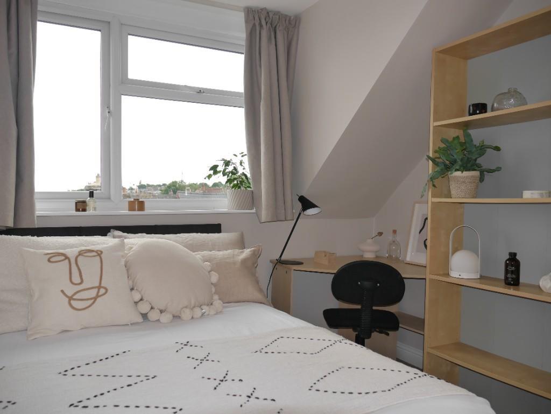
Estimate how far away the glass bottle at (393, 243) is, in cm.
326.2
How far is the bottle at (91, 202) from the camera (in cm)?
264.0
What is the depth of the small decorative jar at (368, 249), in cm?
343.7
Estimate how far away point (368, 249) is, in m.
3.366
